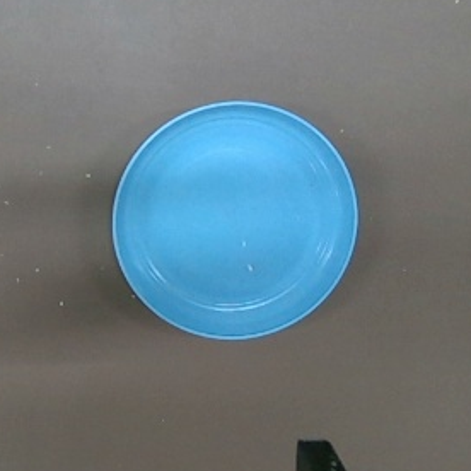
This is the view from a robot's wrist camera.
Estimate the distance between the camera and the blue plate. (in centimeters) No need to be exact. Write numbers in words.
fifty-five centimetres

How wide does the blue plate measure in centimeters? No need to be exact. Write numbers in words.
twenty centimetres

